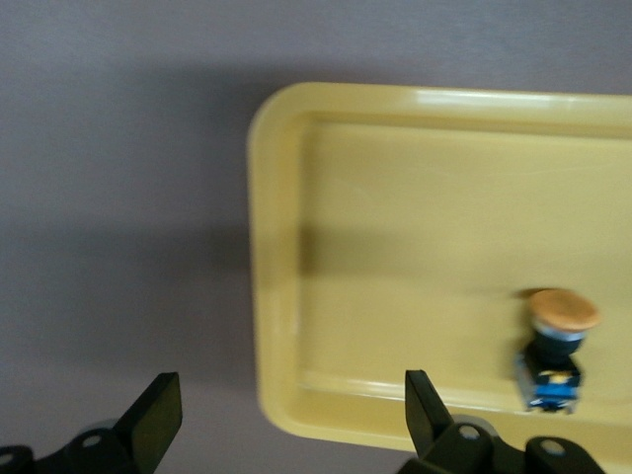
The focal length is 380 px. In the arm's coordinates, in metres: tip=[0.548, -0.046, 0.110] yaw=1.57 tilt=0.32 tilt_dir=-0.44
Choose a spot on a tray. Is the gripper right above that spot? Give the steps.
Tray: pixel (416, 228)
Spot straight below the gripper: (323, 259)
Error right in the picture ≈ 0.061 m
Error up in the picture ≈ 0.026 m
Picture right, in the arm's axes = (cos(yaw), sin(yaw)) = (cos(1.57), sin(1.57)) = (0.001, 1.000)
Picture up, in the arm's axes = (-sin(yaw), cos(yaw)) = (-1.000, 0.001)
Move = error right × picture right + error up × picture up = 0.061 × (0.001, 1.000) + 0.026 × (-1.000, 0.001) = (-0.026, 0.061) m
Target = tip + move = (0.548, -0.046) + (-0.026, 0.061) = (0.522, 0.015) m
Length of the move = √((-0.026)² + 0.061²) = 0.066 m
Lined up (within 0.02 m)? 0.066 ≥ 0.02, so no
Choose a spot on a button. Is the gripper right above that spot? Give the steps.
Button: pixel (558, 345)
Spot straight below the gripper: (323, 259)
Error right in the picture ≈ 0.151 m
Error up in the picture ≈ -0.038 m
Picture right, in the arm's axes = (cos(yaw), sin(yaw)) = (cos(1.57), sin(1.57)) = (0.001, 1.000)
Picture up, in the arm's axes = (-sin(yaw), cos(yaw)) = (-1.000, 0.001)
Move = error right × picture right + error up × picture up = 0.151 × (0.001, 1.000) + (-0.038) × (-1.000, 0.001) = (0.038, 0.151) m
Target = tip + move = (0.548, -0.046) + (0.038, 0.151) = (0.586, 0.105) m
Length of the move = √(0.038² + 0.151²) = 0.156 m
Lined up (within 0.02 m)? 0.156 ≥ 0.02, so no
